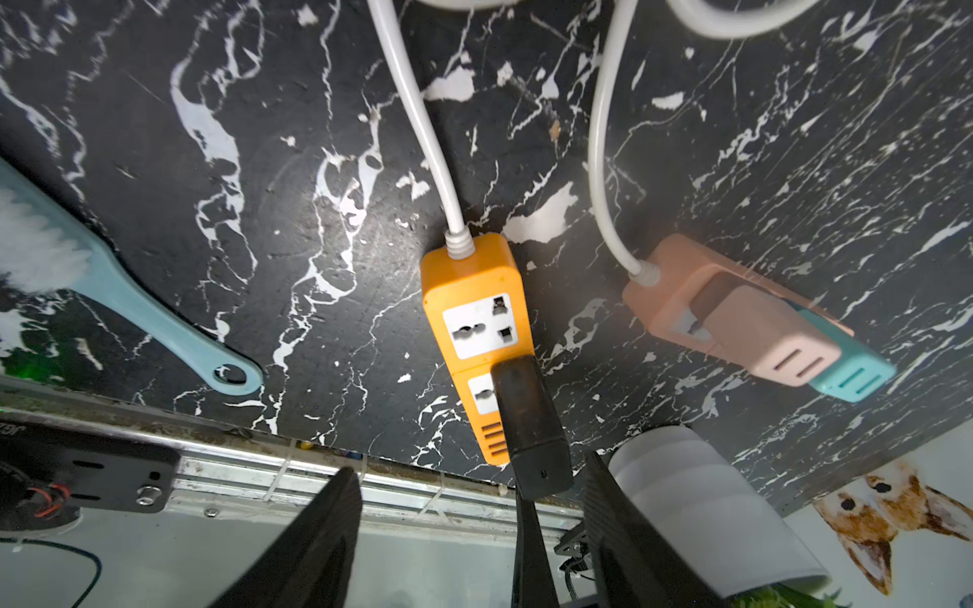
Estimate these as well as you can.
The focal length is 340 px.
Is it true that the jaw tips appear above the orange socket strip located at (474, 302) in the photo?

No.

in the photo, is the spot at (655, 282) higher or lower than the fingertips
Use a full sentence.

The spot at (655, 282) is higher in the photo.

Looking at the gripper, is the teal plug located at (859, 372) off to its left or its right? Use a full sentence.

Relative to my fingers, the teal plug located at (859, 372) is on my right.

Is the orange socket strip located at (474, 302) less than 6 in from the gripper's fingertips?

Yes.

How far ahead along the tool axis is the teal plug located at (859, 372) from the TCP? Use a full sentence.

The approach depth from the fingertips to the teal plug located at (859, 372) is about 69 mm.

